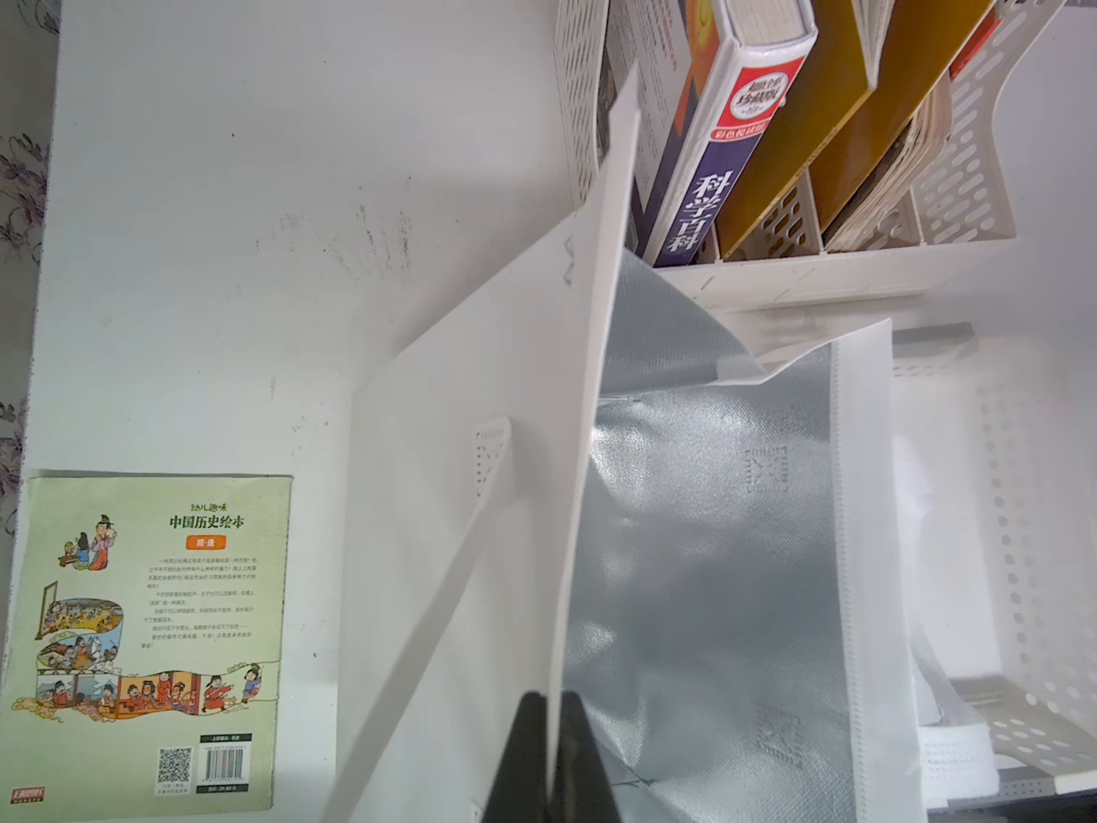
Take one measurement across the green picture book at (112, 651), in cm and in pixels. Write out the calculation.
True size ≈ 19.5 cm
Edge pixels: (7, 645), (279, 661)
Size in the image = √((279 − 7)² + (661 − 645)²) = 272 px
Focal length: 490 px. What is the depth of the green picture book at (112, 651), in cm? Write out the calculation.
Depth = focal length × true size / size in the image = 490 × 19.5 / 272 = 35.1 cm
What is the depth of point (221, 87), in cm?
43.5
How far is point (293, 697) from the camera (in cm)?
37.6
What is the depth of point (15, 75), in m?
0.433
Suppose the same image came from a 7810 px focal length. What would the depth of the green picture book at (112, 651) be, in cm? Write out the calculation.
Depth = focal length × true size / size in the image = 7810 × 19.5 / 272 = 559.9 cm
